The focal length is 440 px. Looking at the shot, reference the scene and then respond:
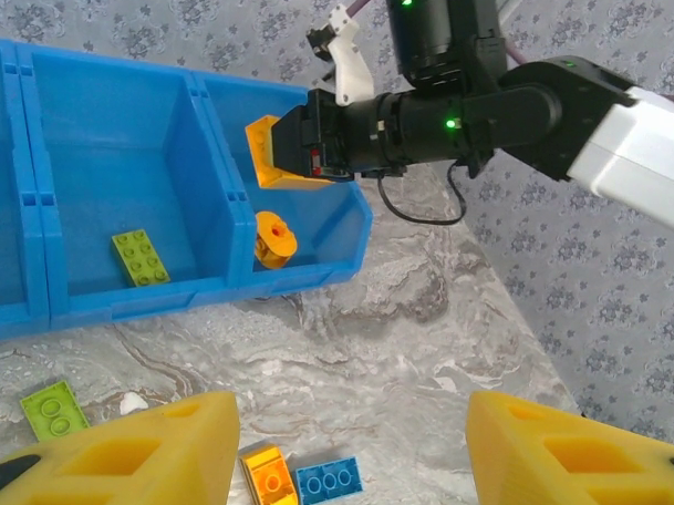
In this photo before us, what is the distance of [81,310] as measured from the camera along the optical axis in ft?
1.11

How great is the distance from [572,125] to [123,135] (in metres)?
0.45

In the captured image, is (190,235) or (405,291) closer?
(190,235)

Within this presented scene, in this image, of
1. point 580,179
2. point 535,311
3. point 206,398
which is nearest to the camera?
point 206,398

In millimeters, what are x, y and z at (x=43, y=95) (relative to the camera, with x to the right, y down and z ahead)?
(-278, -149, 413)

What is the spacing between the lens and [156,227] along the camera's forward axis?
0.47 m

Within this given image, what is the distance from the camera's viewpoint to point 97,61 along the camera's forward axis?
16.15 inches

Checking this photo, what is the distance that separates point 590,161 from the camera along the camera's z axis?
249 millimetres

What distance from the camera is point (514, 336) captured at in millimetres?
665

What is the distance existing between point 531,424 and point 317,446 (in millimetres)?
392

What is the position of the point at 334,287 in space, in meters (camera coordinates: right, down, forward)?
(-0.003, 0.044, 0.547)

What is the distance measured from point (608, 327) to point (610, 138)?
543mm

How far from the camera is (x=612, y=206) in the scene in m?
0.65

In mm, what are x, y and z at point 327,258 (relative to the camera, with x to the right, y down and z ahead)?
(-12, 7, 535)

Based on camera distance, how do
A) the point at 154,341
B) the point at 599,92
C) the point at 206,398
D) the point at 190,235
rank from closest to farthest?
the point at 206,398 → the point at 599,92 → the point at 154,341 → the point at 190,235

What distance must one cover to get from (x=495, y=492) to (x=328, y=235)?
0.46 metres

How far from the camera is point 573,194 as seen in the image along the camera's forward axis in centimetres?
69.2

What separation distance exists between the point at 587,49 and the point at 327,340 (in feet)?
1.95

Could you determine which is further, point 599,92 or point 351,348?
point 351,348

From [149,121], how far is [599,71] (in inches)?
17.06

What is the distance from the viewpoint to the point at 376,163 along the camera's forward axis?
0.35 metres

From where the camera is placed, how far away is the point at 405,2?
281 mm

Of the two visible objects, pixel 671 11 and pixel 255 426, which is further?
pixel 671 11
